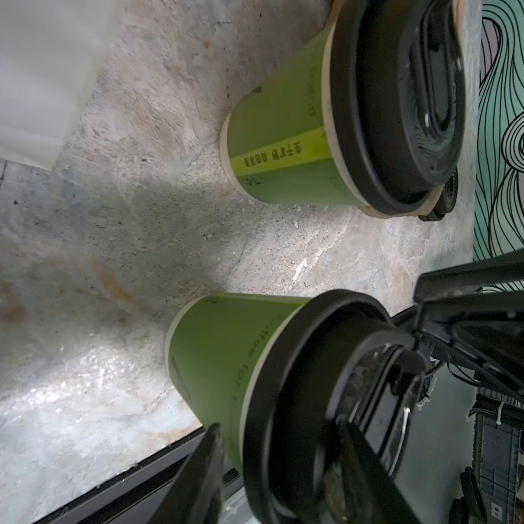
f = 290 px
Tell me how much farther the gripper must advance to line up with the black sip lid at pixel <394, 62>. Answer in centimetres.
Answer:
5.5 centimetres in the pointing direction.
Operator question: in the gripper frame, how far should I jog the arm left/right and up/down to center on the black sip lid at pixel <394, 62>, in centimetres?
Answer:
The gripper should go 4.1 centimetres right and 10.2 centimetres up.
